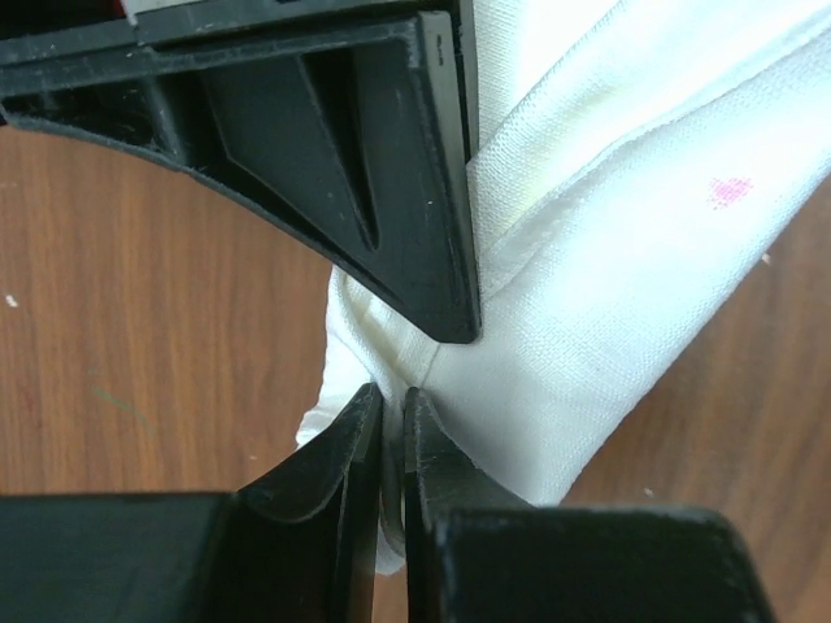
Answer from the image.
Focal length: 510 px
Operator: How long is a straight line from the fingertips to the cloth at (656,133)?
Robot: About 9.6 cm
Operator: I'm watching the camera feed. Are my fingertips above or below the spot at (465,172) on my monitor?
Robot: Below
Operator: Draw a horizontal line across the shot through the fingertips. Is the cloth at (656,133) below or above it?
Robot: Above
